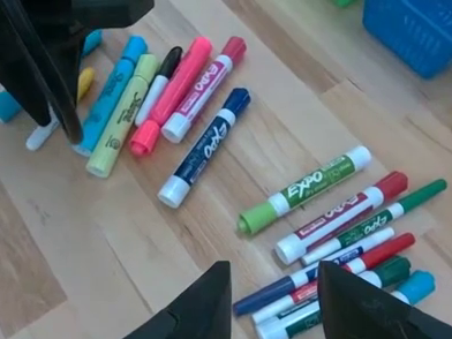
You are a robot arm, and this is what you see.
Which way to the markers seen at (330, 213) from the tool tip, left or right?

Right.

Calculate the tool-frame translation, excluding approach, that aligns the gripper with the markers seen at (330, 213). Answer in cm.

Right: 5.7cm and down: 4.7cm.

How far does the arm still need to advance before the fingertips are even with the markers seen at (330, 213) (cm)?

16.6cm.

